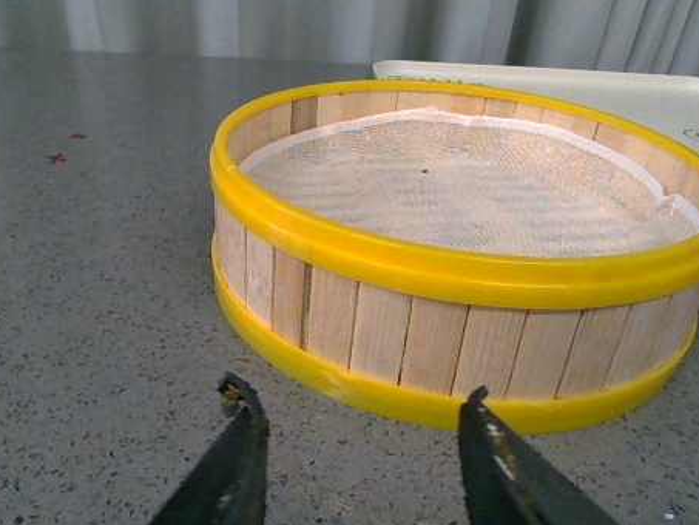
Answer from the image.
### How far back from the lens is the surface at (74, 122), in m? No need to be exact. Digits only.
0.47

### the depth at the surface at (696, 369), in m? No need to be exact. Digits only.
0.26

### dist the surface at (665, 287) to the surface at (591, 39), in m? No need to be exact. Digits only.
0.62

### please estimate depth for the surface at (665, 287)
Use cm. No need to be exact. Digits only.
20

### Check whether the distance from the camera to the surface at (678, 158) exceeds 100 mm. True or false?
true

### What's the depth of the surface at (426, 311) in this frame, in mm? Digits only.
191

